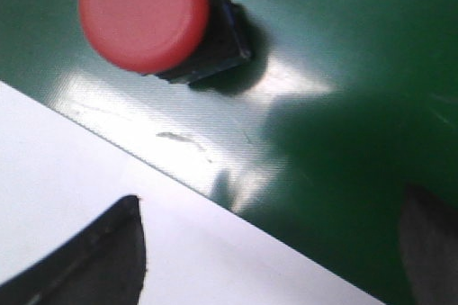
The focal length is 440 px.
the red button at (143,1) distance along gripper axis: 2.9 centimetres
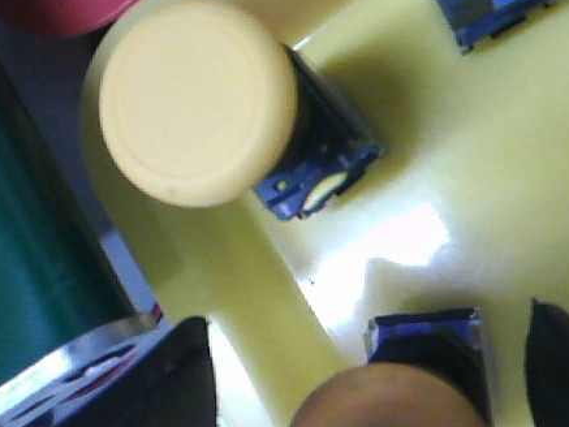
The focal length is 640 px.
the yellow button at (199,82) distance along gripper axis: 1.7 centimetres
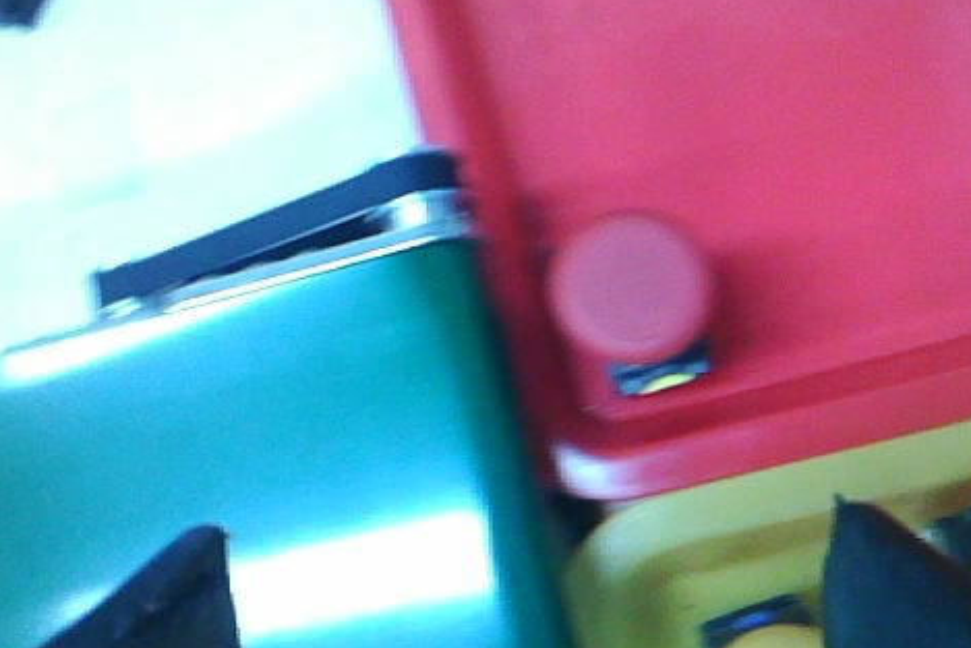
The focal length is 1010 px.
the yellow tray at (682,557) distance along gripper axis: 13.3 centimetres
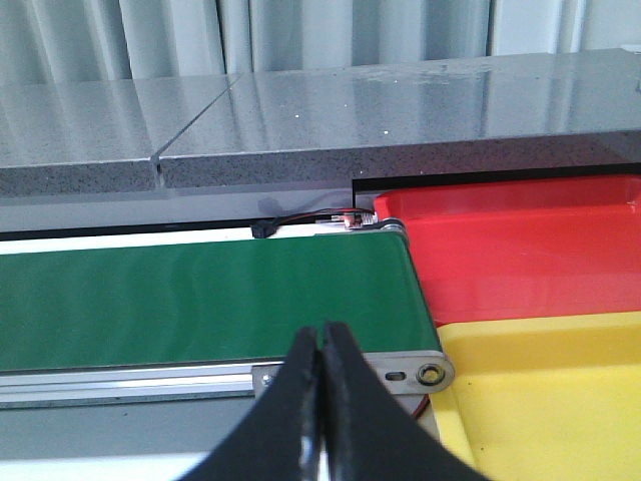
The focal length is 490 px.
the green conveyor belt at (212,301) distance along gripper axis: 19.7 centimetres
